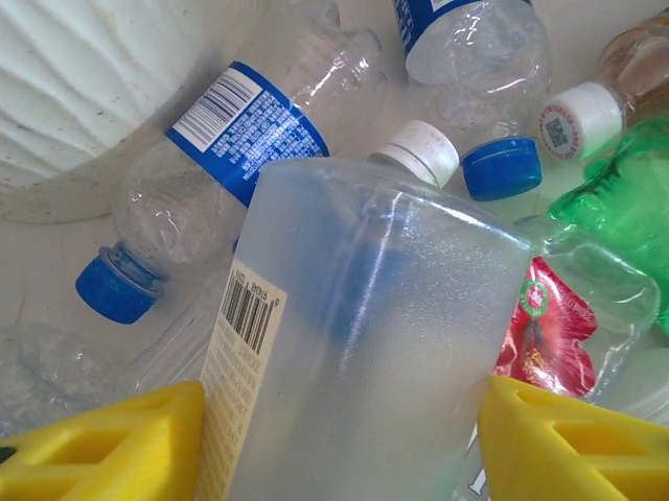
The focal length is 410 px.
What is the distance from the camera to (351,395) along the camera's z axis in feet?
0.241

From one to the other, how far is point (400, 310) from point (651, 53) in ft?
0.505

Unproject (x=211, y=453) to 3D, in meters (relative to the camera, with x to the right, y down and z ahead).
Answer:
(-0.025, 0.041, 0.082)

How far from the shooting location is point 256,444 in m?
0.076

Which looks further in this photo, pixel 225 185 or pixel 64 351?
pixel 64 351

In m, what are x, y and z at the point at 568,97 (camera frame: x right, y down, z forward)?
(0.093, -0.061, 0.163)

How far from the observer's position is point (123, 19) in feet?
0.405

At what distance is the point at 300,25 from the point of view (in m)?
0.165

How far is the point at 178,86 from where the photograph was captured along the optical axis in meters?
0.162

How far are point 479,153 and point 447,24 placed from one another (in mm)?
53

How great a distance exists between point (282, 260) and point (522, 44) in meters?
0.148

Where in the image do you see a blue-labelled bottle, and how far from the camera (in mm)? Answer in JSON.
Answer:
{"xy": [246, 129], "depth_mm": 151}

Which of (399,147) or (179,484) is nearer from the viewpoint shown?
(179,484)

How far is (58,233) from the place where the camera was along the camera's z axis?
0.210 m

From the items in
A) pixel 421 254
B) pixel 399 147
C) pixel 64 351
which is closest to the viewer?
pixel 421 254

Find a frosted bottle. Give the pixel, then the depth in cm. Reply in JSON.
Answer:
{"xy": [376, 314], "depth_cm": 7.3}

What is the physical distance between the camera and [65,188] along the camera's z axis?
17.4 centimetres

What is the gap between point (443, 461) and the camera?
0.084 meters

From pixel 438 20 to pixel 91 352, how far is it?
0.707 ft
